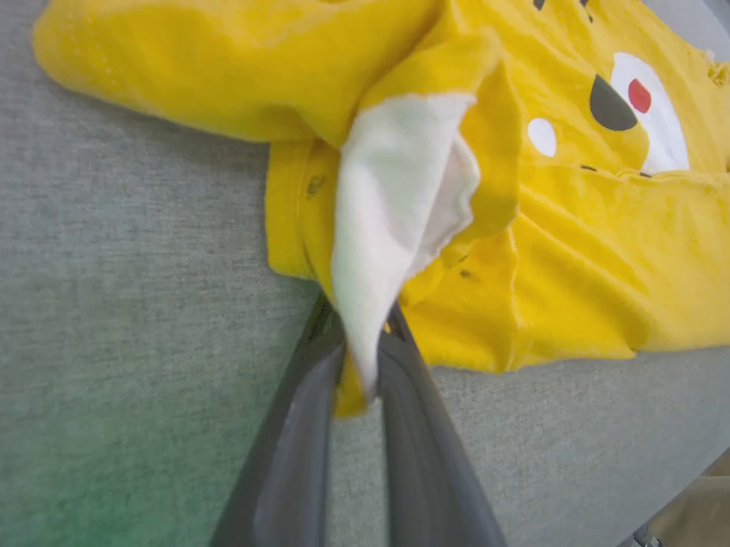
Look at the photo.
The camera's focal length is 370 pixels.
Input: Tell me the distance from the viewpoint to the spot at pixel (27, 67).
Output: About 7.7 centimetres
Input: I'm trying to tell which is farther from the camera, the spot at pixel (522, 365) or the spot at pixel (185, 121).
Output: The spot at pixel (522, 365)
Input: What depth does the camera see the spot at pixel (701, 435) at?
Output: About 19.7 centimetres
